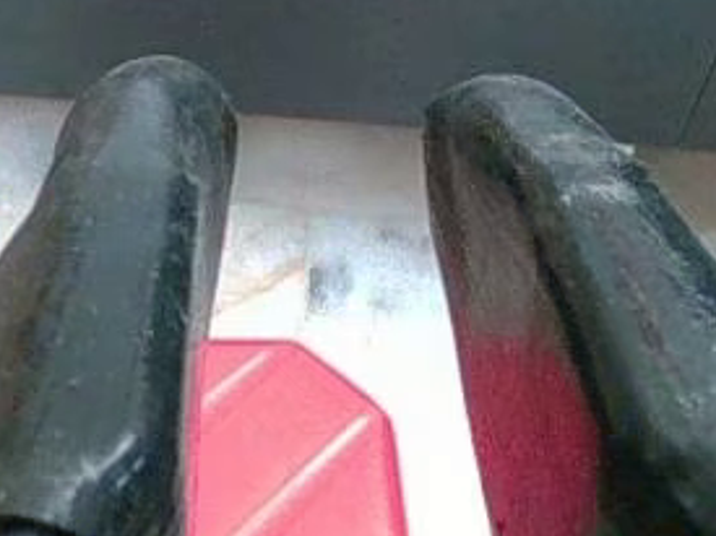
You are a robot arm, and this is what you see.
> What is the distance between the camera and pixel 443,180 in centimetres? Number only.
10
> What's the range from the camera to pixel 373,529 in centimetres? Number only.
40
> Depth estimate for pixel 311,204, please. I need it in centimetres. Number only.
108
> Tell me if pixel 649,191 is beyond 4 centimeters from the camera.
yes
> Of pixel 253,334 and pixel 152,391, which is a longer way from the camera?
pixel 253,334
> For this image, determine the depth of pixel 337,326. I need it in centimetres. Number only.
99
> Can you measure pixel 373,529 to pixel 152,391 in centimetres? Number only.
35
